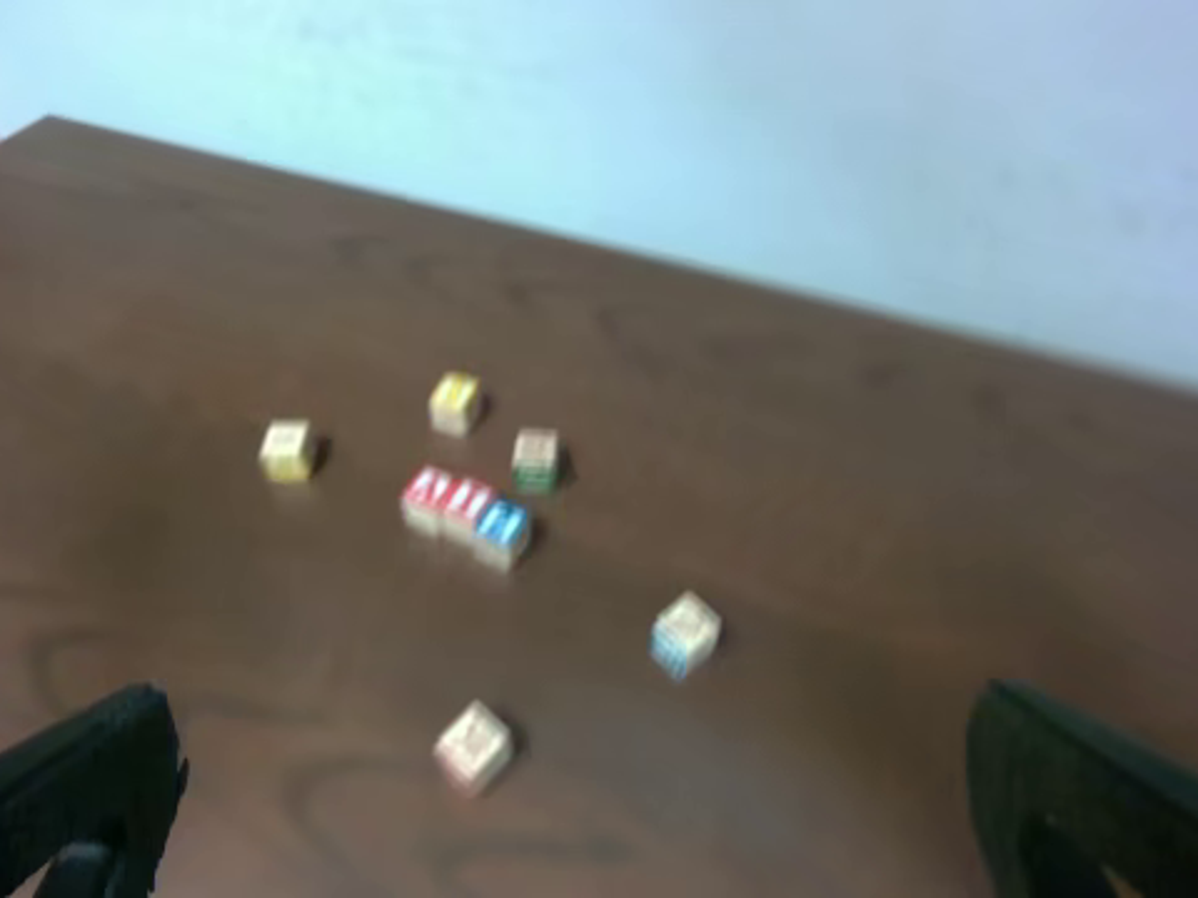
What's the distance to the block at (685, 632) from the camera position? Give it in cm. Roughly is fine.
Roughly 50cm.
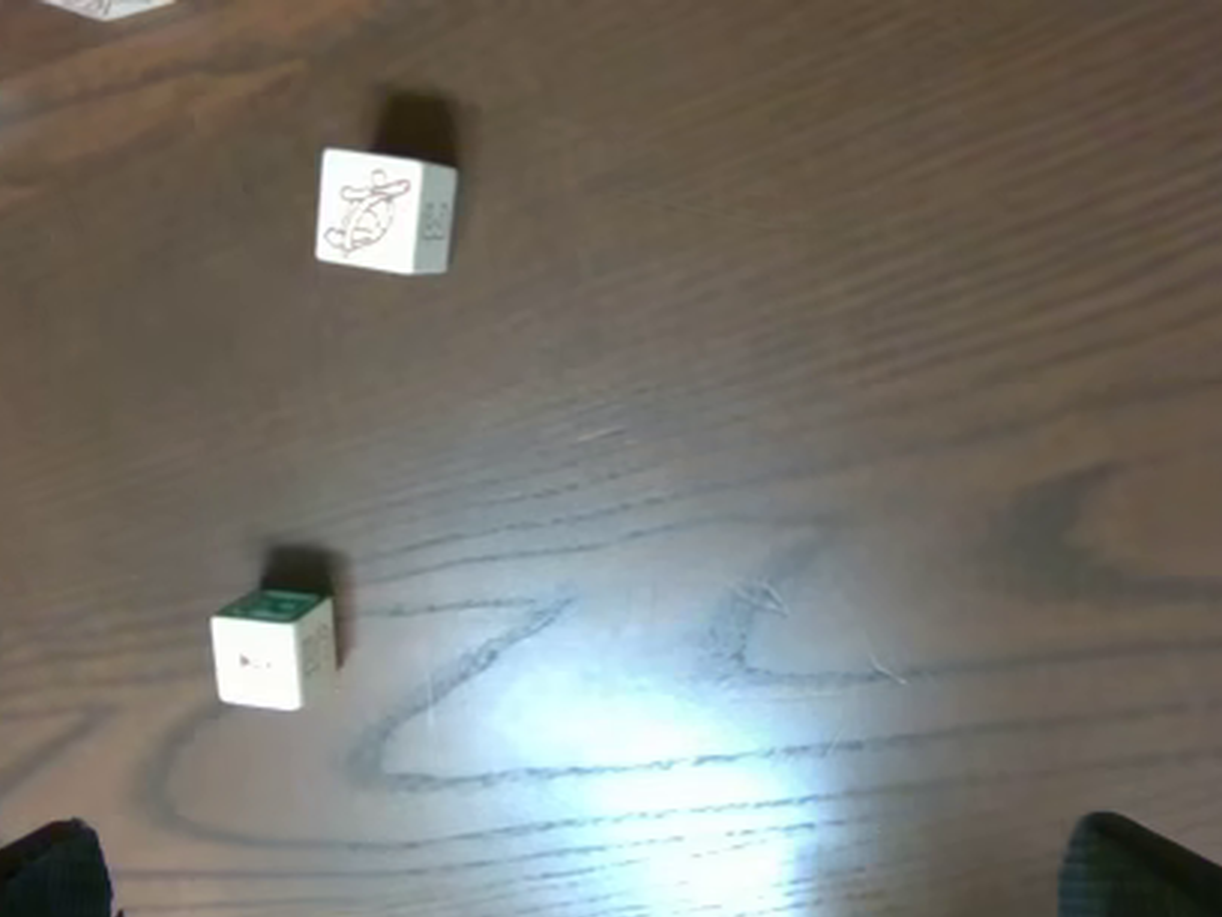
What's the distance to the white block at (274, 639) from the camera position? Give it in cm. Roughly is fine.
Roughly 31cm.
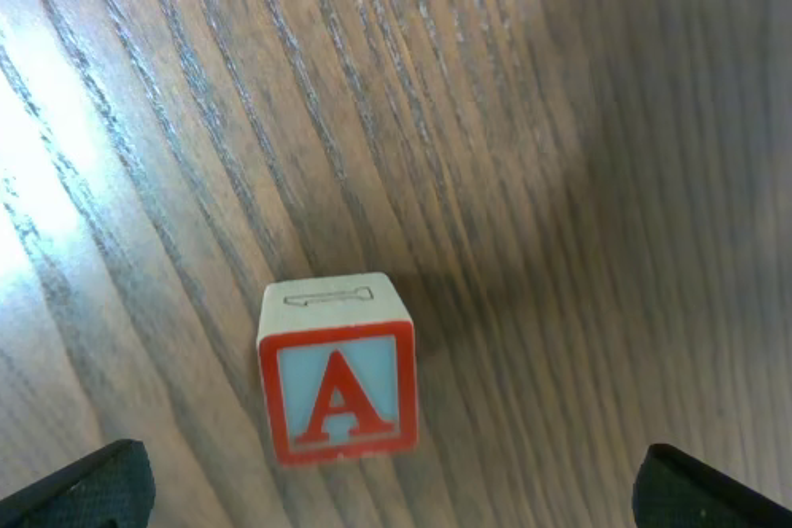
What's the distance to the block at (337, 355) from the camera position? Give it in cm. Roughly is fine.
Roughly 10cm.
